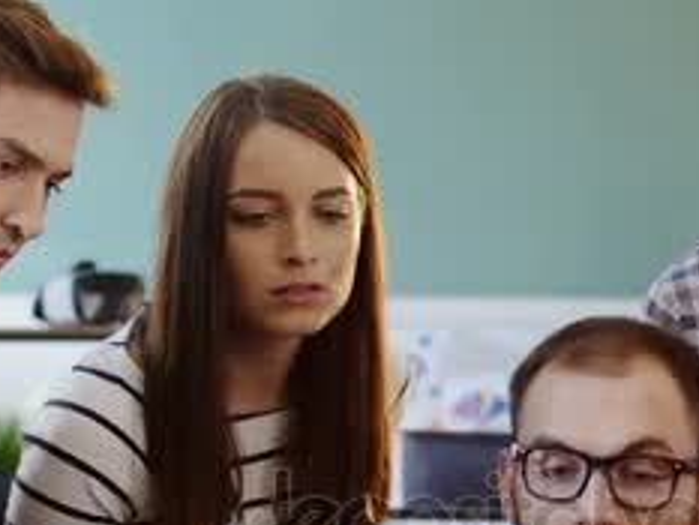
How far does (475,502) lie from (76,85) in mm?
1546

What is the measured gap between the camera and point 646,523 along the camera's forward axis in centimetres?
176

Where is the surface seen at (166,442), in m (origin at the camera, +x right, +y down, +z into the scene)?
(-0.15, 0.15, 1.84)

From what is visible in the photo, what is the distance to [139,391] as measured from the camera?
1864 mm

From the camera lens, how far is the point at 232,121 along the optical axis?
6.11 ft

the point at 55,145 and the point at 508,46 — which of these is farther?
the point at 508,46

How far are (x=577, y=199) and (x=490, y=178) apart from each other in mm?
250

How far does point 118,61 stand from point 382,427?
4479mm

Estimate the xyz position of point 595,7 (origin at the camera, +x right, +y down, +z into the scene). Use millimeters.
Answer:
(673, -699, 6064)

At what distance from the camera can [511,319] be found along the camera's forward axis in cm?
599

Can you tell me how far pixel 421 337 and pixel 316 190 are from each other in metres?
4.13

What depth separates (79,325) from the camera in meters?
4.04

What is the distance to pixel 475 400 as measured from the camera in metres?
5.81

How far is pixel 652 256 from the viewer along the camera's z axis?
6.00 metres

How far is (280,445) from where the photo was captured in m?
1.93

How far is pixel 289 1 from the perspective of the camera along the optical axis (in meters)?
6.29

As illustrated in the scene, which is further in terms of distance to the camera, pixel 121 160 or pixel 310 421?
pixel 121 160

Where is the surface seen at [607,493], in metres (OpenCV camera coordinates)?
(0.21, 0.18, 1.76)

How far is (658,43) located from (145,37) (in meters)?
1.45

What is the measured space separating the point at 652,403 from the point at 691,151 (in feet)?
13.9

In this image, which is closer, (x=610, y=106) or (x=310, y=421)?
(x=310, y=421)
